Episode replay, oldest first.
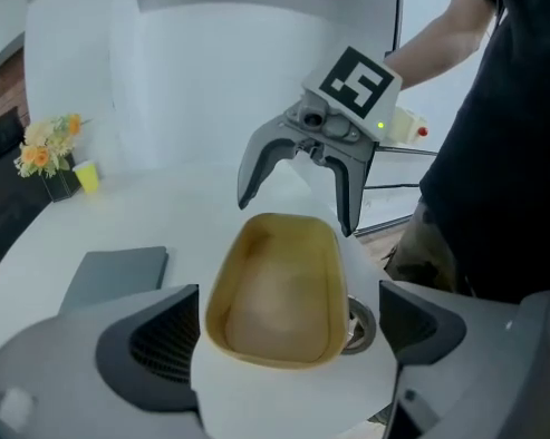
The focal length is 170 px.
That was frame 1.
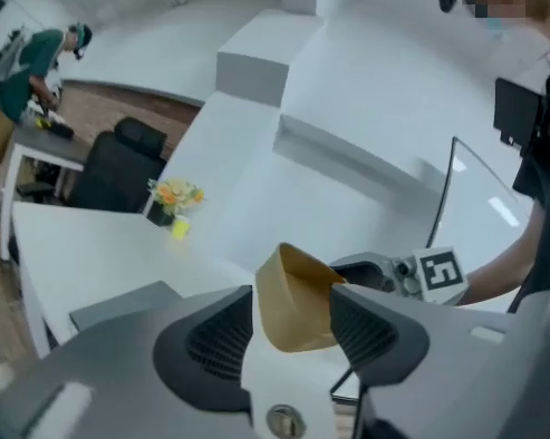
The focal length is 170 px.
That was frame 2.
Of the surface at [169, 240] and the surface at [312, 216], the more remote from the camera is the surface at [312, 216].
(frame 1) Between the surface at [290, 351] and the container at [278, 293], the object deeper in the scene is the container at [278, 293].
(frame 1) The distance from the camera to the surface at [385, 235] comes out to 51.6 inches.
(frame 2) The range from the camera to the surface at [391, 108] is 25.9 inches.
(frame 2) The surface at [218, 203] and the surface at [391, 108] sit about 39.4 inches from each other.
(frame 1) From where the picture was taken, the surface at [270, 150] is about 7.1 inches away.
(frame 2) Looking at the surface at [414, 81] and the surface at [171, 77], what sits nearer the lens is the surface at [414, 81].
